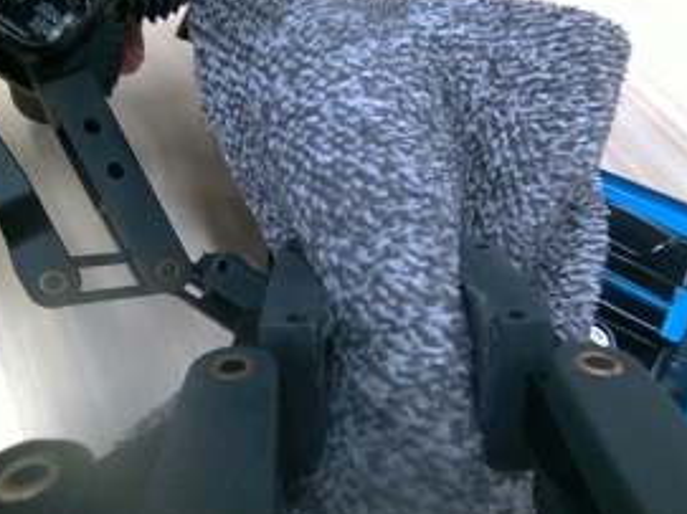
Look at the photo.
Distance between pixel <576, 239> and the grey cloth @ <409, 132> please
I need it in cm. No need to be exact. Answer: 4
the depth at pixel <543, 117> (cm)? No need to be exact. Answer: 10
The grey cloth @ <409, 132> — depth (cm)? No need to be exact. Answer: 8
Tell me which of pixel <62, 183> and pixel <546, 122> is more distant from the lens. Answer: pixel <62, 183>
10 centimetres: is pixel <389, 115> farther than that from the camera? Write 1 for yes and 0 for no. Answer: 0
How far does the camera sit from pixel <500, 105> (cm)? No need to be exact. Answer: 10
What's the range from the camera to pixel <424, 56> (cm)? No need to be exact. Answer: 9
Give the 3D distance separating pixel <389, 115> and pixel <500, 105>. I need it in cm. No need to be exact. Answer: 3
